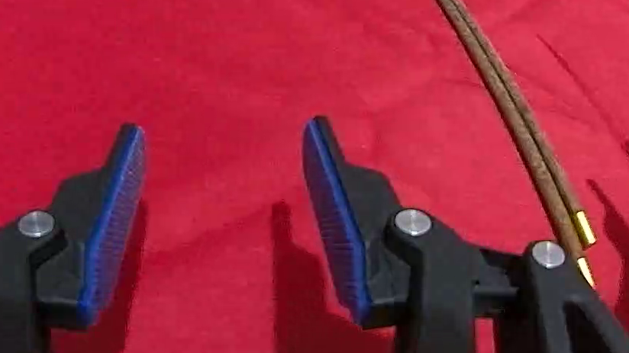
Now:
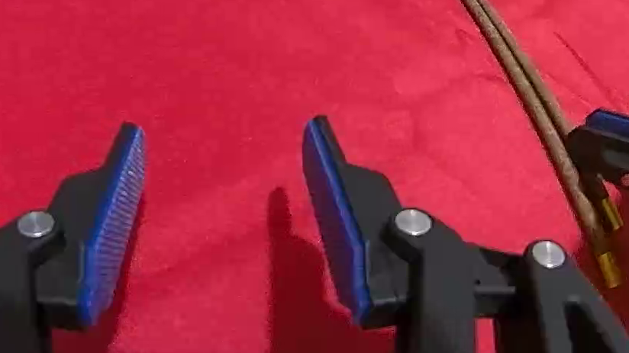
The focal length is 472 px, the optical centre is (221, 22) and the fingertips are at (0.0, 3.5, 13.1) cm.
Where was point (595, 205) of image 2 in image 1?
[569, 211]
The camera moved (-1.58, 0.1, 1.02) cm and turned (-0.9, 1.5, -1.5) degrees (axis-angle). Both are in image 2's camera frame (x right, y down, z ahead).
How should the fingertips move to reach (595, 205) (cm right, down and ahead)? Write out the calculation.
Match in image 1: (569, 211)
Lens distortion: too large to triangulate
Depth ≈ 13.7 cm
Right of the camera ≈ 15.4 cm
Down from the camera ≈ 7.5 cm
Offset = (right, down, depth) − fingertips = (15.4, 7.5, 13.7) − (0.0, 3.5, 13.1) = (15.4, 4.0, 0.6) cm
Would the fingertips close on that exact spot? no
